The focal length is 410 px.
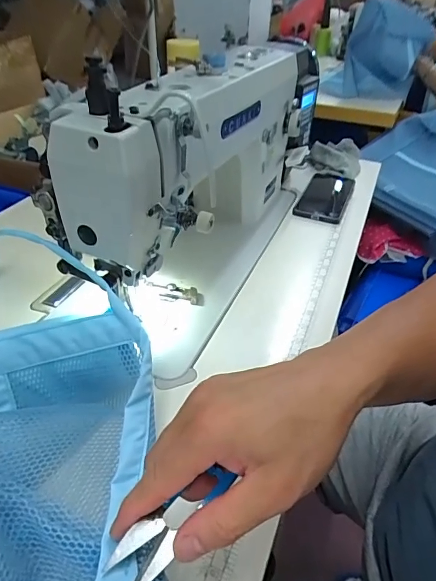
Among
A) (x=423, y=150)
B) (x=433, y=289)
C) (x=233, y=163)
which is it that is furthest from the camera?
(x=423, y=150)

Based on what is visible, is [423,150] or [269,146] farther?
[423,150]

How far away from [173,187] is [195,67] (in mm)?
160

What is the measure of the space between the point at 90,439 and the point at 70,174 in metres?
0.214

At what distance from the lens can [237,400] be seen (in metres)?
0.224

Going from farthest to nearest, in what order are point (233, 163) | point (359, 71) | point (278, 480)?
1. point (359, 71)
2. point (233, 163)
3. point (278, 480)

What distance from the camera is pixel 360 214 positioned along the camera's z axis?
27.20 inches

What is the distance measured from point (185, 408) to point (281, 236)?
0.476 meters

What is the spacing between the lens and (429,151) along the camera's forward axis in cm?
121.2

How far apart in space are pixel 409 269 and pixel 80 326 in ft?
2.872

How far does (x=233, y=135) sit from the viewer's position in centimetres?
46.6

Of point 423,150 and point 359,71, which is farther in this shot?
point 359,71

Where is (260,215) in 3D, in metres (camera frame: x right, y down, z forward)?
(0.069, -0.121, 0.670)

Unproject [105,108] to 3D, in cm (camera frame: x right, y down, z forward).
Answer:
(-8.6, -14.0, 31.6)

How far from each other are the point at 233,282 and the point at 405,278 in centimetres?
63.6

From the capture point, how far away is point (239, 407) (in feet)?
0.723

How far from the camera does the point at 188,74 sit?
445 millimetres

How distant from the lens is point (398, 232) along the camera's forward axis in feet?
3.475

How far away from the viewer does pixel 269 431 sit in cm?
21.5

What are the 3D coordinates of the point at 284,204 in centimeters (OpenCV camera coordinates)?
(11.5, -15.0, 71.8)

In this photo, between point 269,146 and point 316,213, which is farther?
point 316,213

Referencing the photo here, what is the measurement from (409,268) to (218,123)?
73.1cm

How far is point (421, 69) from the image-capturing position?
5.116 feet
